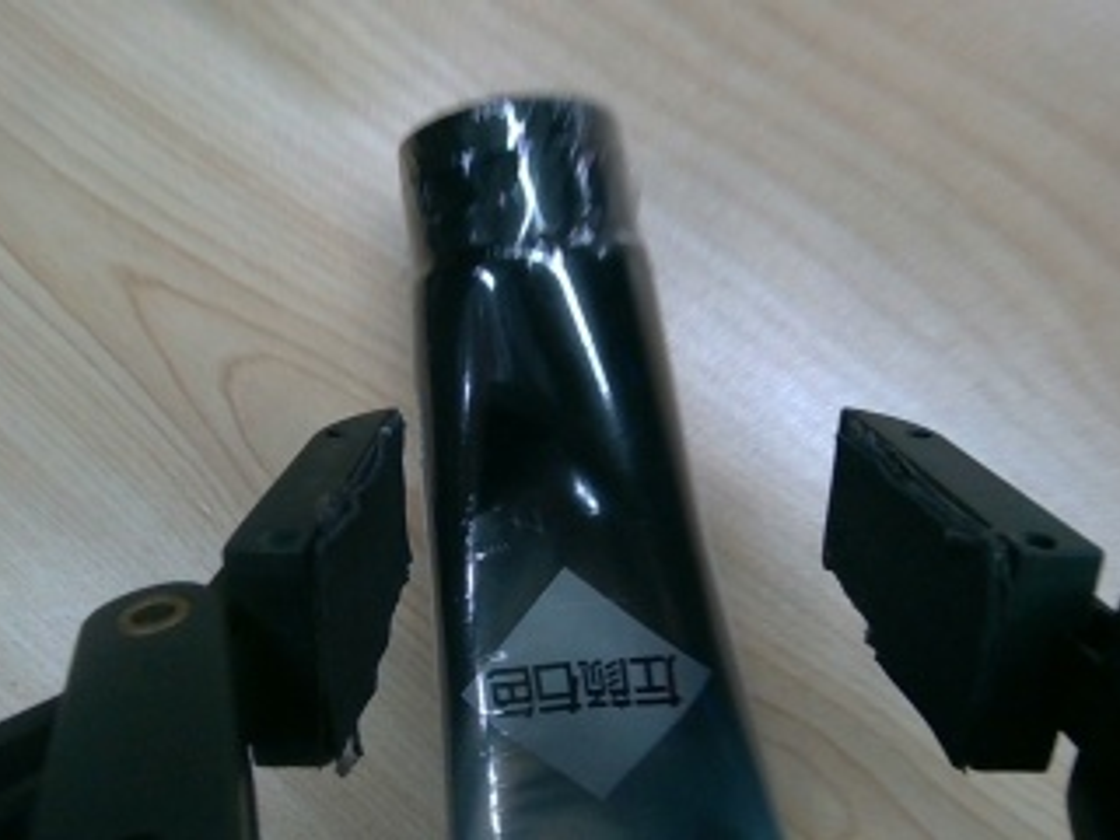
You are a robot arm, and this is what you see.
The straight-line distance between the glossy black cylinder located at 600,750 and the grey diamond label located at 586,684 is 1 cm.
The camera sees the glossy black cylinder located at 600,750 at a depth of 11 cm.
